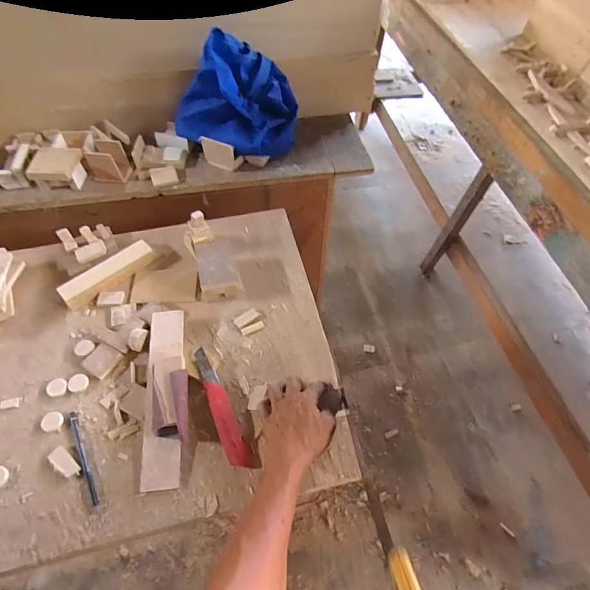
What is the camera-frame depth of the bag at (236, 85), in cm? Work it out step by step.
Opposite edges: (185, 90), (294, 136)
Real size parallel to the image plane ≈ 24.7 cm
Size in pixels = sqrt((294 - 185)^2 + (136 - 90)^2) = 118 px
Focal length ≈ 380 px
Distance = focal length * real size / size in pixels = 380 * 24.7 / 118 = 79.5 cm
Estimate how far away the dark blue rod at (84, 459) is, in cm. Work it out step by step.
Opposite edges: (71, 412), (95, 507)
Real size parallel to the image plane ≈ 13.5 cm
Size in pixels = sqrt((95 - 71)^2 + (507 - 412)^2) = 98 px
Distance = focal length * real size / size in pixels = 380 * 13.5 / 98 = 52.3 cm
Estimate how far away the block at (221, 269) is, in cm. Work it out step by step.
Opposite edges: (216, 238), (227, 299)
Real size parallel to the image plane ≈ 11.0 cm
Size in pixels = sqrt((227 - 216)^2 + (299 - 238)^2) = 62 px
Distance = focal length * real size / size in pixels = 380 * 11.0 / 62 = 67.4 cm
